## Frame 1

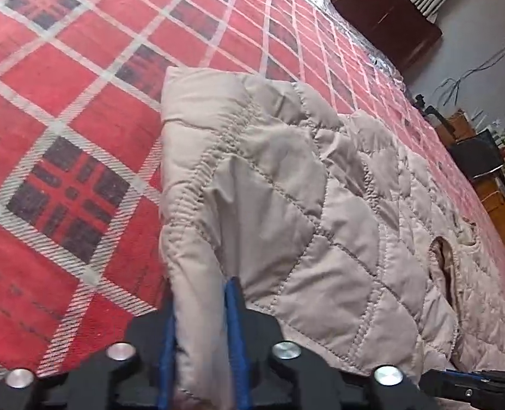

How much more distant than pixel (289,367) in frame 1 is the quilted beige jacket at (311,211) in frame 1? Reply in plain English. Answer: It's 3.2 inches deeper.
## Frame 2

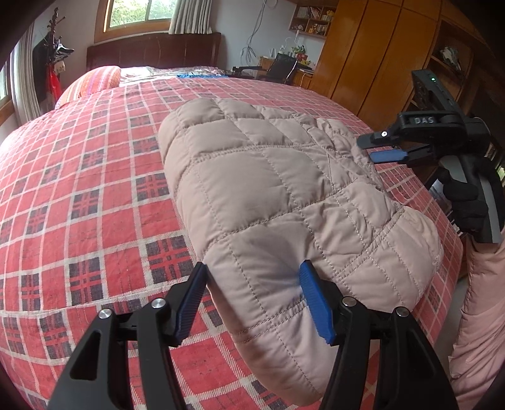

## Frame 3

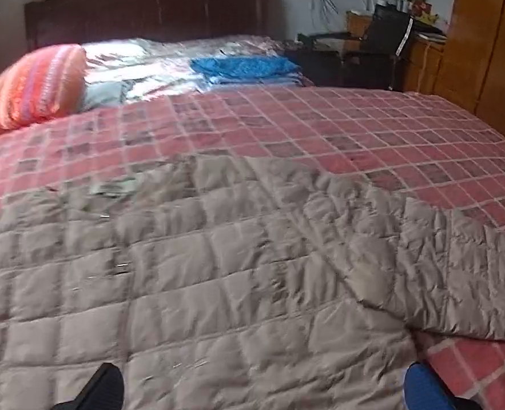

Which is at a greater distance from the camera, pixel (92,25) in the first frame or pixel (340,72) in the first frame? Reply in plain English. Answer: Pixel (340,72) in the first frame sits farther back.
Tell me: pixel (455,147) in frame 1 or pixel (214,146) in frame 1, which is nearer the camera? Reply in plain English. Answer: Pixel (214,146) in frame 1.
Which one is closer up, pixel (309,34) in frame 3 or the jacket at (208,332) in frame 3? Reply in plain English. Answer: Looks like the jacket at (208,332) in frame 3.
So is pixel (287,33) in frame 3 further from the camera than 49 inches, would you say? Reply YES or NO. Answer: YES.
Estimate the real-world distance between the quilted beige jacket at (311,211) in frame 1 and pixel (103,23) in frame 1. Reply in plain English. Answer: They're about 6.1 inches apart.
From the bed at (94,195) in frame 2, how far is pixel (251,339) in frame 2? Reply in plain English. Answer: Roughly 8.2 inches in a straight line.
